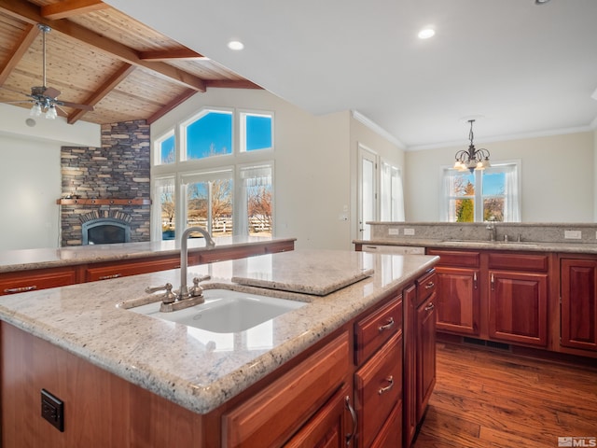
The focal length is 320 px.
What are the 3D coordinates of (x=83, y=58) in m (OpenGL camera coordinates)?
(-3.33, 2.56, -4.97)

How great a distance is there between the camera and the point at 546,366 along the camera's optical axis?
260 centimetres

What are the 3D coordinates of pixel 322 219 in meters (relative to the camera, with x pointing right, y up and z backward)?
(0.36, 0.06, -4.93)

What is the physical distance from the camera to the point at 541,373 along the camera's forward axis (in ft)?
8.11

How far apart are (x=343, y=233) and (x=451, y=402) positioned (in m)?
2.80

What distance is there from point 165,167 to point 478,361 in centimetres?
689

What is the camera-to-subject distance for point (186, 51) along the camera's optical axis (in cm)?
455

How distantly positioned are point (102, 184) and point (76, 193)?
540 millimetres

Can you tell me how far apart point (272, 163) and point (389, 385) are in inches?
182

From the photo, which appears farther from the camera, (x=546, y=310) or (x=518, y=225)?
(x=518, y=225)

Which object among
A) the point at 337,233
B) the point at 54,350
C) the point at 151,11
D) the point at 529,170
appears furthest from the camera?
the point at 529,170

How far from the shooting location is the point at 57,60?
16.2 feet

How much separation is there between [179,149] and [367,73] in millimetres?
4890

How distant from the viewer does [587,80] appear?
360 cm

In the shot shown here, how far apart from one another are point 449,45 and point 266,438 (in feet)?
10.8

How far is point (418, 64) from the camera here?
3195 mm

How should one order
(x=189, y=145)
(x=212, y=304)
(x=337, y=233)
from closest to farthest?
(x=212, y=304) → (x=337, y=233) → (x=189, y=145)

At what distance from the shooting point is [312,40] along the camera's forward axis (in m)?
2.76

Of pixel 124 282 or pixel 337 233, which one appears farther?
pixel 337 233

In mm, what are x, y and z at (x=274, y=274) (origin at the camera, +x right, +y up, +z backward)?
(-100, -214, -1354)

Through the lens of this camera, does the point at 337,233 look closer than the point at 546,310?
No

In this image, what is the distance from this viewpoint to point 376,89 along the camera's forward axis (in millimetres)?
3832

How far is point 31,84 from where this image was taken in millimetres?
5613
